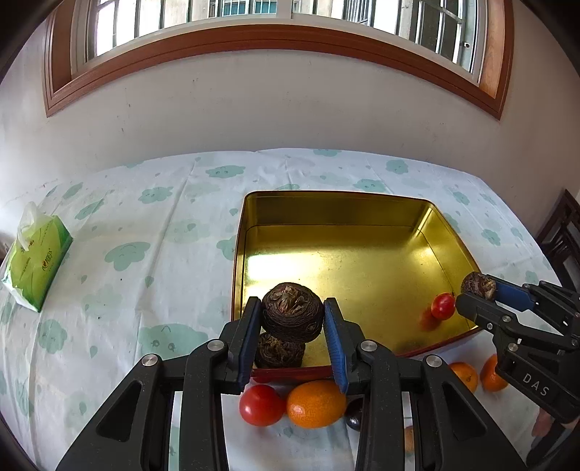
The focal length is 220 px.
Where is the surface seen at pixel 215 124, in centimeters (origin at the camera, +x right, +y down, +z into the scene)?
(-18.9, -29.8, 46.9)

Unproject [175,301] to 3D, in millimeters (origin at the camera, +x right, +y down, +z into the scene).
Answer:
(-110, 53, 185)

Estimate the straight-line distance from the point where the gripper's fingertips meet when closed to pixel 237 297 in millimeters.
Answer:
42

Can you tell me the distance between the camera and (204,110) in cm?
43.8

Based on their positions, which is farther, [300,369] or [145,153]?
[145,153]

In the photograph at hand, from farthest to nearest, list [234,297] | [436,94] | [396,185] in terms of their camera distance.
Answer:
[436,94] → [396,185] → [234,297]

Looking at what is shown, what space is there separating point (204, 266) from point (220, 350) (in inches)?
6.22

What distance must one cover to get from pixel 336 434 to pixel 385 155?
49.8 cm

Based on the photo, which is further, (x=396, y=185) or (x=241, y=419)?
(x=396, y=185)

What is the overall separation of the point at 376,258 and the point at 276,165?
0.238 m

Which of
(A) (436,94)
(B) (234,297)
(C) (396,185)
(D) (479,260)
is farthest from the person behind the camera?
(A) (436,94)

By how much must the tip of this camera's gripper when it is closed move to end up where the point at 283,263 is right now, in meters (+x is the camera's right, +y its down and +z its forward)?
(-0.009, -0.016, 0.096)

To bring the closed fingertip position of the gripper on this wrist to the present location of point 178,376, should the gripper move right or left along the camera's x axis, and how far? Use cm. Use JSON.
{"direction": "left", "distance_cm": 4.1}

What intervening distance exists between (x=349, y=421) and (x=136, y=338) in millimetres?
188

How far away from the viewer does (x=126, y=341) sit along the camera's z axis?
148 mm

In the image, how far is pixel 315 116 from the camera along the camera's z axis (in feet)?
1.589

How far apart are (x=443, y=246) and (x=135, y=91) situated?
71.3 cm

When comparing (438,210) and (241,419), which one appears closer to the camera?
(241,419)

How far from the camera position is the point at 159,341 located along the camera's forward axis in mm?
155

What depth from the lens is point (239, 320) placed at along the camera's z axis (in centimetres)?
9.5

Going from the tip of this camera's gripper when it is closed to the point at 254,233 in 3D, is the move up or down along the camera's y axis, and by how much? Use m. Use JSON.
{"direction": "up", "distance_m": 0.048}

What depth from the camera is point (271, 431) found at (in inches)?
4.63

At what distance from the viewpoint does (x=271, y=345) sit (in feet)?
0.465

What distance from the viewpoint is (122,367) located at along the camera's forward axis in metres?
0.130

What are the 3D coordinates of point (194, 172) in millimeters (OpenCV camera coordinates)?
(-170, -126, 346)

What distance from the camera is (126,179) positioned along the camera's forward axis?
331mm

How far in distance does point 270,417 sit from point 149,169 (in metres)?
0.446
